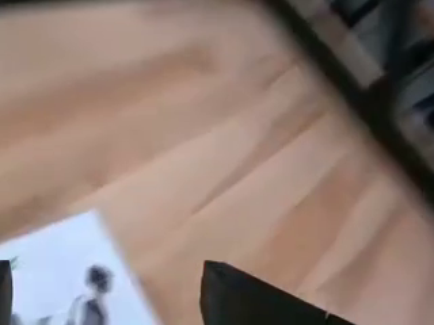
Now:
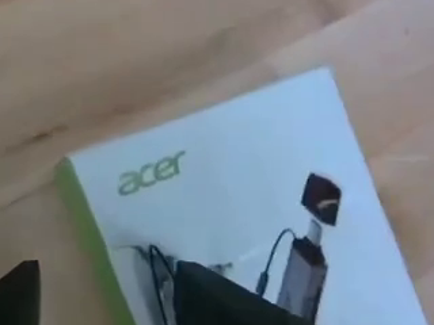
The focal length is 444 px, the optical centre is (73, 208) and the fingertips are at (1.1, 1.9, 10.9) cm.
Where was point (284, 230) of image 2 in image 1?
[80, 296]
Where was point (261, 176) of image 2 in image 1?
[64, 268]
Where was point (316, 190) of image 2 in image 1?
[96, 274]
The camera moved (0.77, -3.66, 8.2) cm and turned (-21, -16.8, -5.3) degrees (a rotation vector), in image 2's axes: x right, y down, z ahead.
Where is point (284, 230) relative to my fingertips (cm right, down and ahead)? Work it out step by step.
In image 1: (80, 296)
Lens distortion: small
Without the rotation = (80, 296) rotated by (21, 16.8, 5.3) degrees = (215, 137)
Shift in y = 137 - 230 = -93 px
Pixels from centre = 137 - 208 = -71 px
Depth = (focal length · move down - pixels from centre · move ahead) / shift = (444 · (-3.66) - (-71) · 8.2) / (-93) = (-1625.04 - (-582.2)) / (-93) = -1042.84 / (-93) = 11.2 cm
Right of the camera = (x - centre x) · depth / focal length = (284 - 73) · 11.2 / 444 = 5.3 cm
Down from the camera = (y - centre y) · depth / focal length = (230 - 208) · 11.2 / 444 = 0.6 cm
Offset = (right, down, depth) - fingertips = (5.3, 0.6, 11.2) - (1.1, 1.9, 10.9) = (4.2, -1.3, 0.3) cm
Between the fingers? maybe
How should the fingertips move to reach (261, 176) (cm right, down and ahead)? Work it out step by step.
In image 1: (64, 268)
Lens distortion: small
Without the rotation = (64, 268) rotated by (21, 16.8, 5.3) degrees = (202, 106)
Shift in y = 106 - 176 = -70 px
Pixels from centre = 106 - 208 = -102 px
Depth = (focal length · move down - pixels from centre · move ahead) / shift = (444 · (-3.66) - (-102) · 8.2) / (-70) = (-1625.04 - (-836.4)) / (-70) = -788.64 / (-70) = 11.3 cm
Right of the camera = (x - centre x) · depth / focal length = (261 - 73) · 11.3 / 444 = 4.8 cm
Down from the camera = (y - centre y) · depth / focal length = (176 - 208) · 11.3 / 444 = -0.8 cm
Offset = (right, down, depth) - fingertips = (4.8, -0.8, 11.3) - (1.1, 1.9, 10.9) = (3.7, -2.7, 0.4) cm
Between the fingers? no
